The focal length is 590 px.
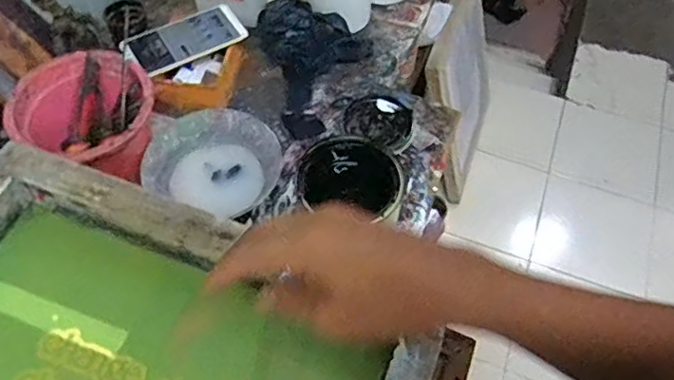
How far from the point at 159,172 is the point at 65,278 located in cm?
21.2

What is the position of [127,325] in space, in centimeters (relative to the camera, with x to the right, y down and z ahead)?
(-17.2, 11.1, 49.6)

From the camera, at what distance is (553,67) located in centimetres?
258.1

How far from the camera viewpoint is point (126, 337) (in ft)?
1.61

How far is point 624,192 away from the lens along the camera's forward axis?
1690 mm

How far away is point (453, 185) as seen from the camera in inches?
62.55

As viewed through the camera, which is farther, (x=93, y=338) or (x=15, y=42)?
(x=15, y=42)

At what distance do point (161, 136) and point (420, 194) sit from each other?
1.063 ft

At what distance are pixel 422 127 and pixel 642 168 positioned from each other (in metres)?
1.21

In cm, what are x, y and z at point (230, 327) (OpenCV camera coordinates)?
(-8.7, 11.2, 49.2)

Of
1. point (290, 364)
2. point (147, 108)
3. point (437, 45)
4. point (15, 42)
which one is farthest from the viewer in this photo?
point (437, 45)

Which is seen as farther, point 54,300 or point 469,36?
point 469,36

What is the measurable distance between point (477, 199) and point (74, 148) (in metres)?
1.56

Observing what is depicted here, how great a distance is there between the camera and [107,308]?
1.648 feet

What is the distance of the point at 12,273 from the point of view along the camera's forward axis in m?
0.51

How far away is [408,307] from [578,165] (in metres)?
1.57

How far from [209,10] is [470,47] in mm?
839

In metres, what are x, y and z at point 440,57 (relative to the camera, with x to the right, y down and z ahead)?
(0.231, -0.294, 1.283)

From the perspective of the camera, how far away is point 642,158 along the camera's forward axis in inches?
67.98

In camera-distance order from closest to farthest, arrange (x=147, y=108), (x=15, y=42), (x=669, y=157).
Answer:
(x=147, y=108) < (x=15, y=42) < (x=669, y=157)

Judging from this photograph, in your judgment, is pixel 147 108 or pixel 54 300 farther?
pixel 147 108

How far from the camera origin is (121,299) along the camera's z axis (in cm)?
50.7

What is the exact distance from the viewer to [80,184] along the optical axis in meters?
0.52
